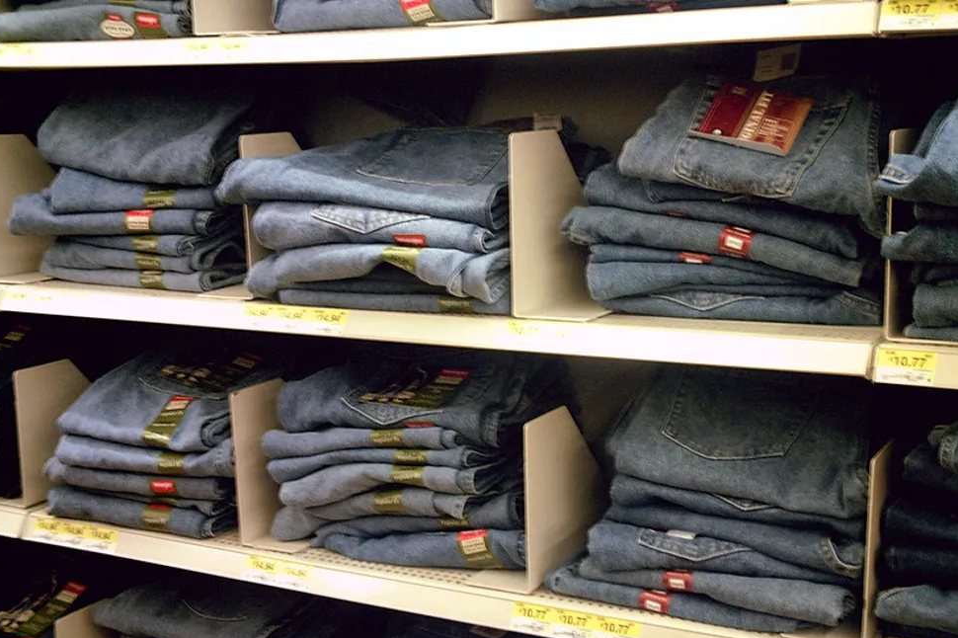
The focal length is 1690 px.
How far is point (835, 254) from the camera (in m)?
1.593
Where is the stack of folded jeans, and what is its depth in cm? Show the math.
Location: (382, 222)
Endpoints: (223, 200), (506, 222)
Apparent size = √((506 - 223)² + (222 - 200)²) = 284 px
Real size ≈ 29.2 cm
Distance from the camera = focal length · real size / apparent size = 1690 · 29.2 / 284 = 173.8 cm
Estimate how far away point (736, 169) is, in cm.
158.4
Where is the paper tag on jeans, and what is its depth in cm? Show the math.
Location: (755, 118)
Endpoints: (689, 130), (807, 118)
Apparent size = √((807 - 689)² + (130 - 118)²) = 119 px
Real size ≈ 11.3 cm
Distance from the camera = focal length · real size / apparent size = 1690 · 11.3 / 119 = 160.5 cm
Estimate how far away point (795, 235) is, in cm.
159.6
